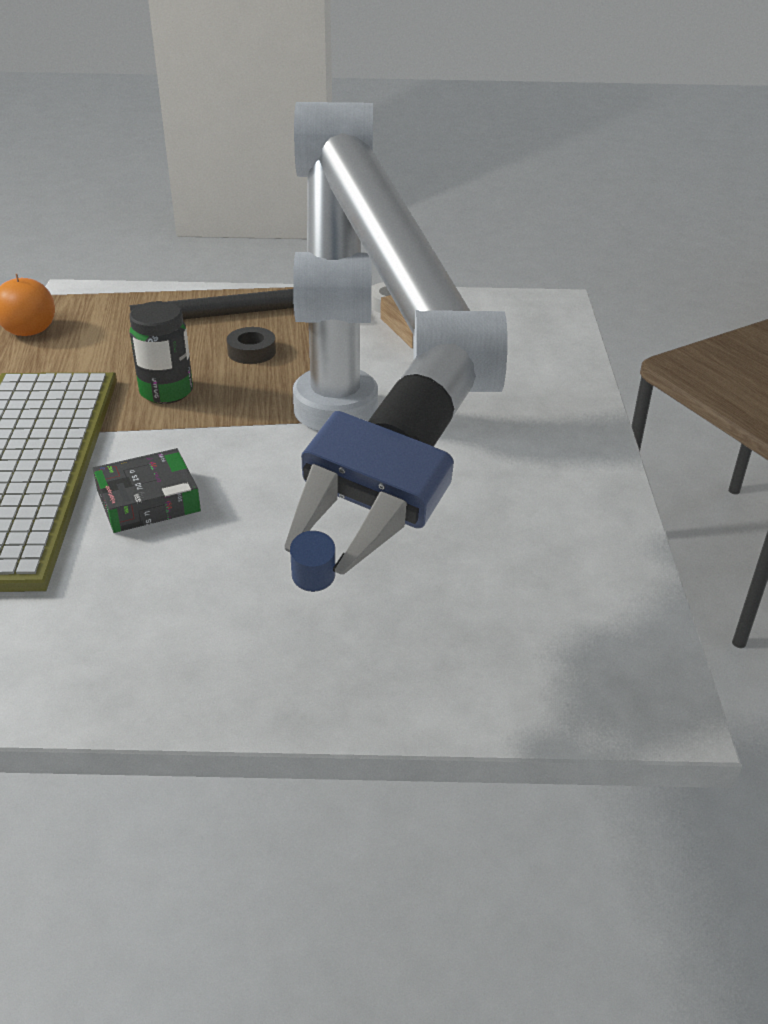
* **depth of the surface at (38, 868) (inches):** 64.1
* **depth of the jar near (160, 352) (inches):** 42.4
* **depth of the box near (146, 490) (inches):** 37.4
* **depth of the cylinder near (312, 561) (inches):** 27.9
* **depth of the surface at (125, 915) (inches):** 61.7
